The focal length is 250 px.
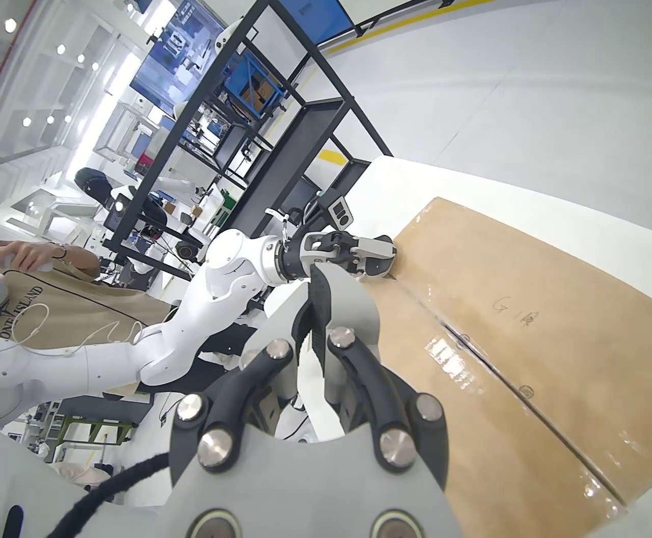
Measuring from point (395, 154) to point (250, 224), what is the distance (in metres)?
1.10

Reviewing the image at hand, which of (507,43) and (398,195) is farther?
(507,43)

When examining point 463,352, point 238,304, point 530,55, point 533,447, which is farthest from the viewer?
point 530,55

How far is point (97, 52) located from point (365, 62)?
13.354 ft

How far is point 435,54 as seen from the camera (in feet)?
5.39

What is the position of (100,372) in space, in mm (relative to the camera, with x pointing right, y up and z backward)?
(-373, -173, -409)

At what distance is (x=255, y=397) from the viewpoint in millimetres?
72

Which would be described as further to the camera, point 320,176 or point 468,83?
point 320,176

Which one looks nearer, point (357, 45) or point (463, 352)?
point (463, 352)

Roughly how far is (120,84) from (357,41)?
3637mm

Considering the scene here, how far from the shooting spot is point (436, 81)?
1512 mm

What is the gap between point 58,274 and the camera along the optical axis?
575 millimetres

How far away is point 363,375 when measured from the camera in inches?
2.85

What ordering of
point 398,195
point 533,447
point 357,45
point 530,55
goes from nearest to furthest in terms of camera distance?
point 533,447 → point 398,195 → point 530,55 → point 357,45

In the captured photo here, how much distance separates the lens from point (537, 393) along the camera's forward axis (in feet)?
0.60

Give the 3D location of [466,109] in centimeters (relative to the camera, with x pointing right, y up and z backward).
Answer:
(82.4, 88.9, -126.0)

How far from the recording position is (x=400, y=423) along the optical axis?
0.198 ft

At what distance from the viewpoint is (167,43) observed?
277.1 centimetres

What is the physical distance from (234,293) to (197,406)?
1.139ft

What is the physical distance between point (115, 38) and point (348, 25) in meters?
3.46

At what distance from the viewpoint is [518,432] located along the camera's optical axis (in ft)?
0.60

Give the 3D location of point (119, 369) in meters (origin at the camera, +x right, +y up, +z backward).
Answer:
(-0.355, -0.176, -0.431)

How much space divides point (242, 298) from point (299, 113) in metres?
0.89
